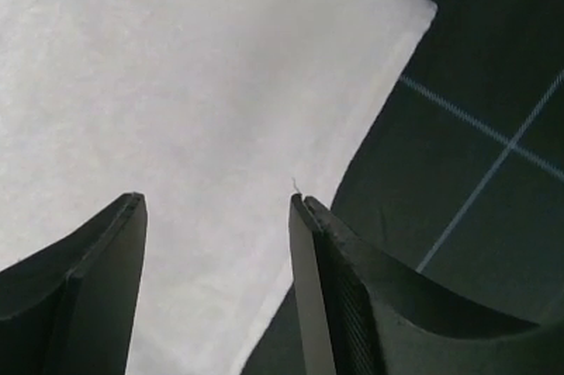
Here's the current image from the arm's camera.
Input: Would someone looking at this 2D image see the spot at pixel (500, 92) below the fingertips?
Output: no
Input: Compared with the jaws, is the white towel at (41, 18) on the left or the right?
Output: left
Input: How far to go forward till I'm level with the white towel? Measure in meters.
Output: 0.145 meters
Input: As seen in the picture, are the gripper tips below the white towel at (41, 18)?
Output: yes
